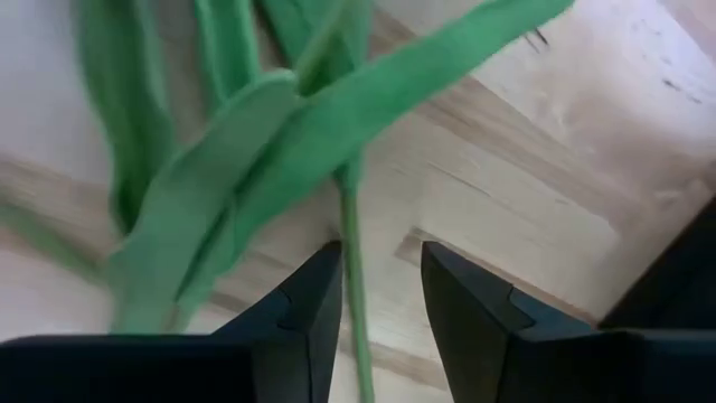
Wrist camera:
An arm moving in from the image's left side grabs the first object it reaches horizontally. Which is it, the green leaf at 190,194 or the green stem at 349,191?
the green leaf

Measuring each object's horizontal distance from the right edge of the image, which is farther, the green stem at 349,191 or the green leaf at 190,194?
the green leaf

